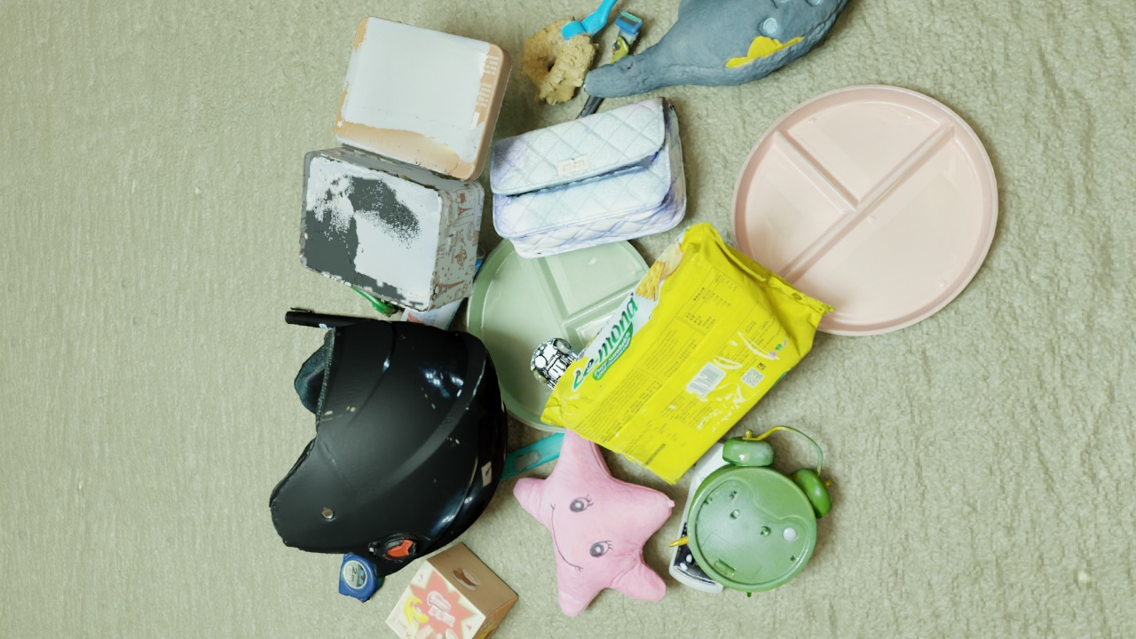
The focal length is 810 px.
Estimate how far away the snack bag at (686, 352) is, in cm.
74.7
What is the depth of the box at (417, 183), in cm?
81.3
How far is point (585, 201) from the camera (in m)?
0.784
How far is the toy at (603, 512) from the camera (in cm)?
82.9
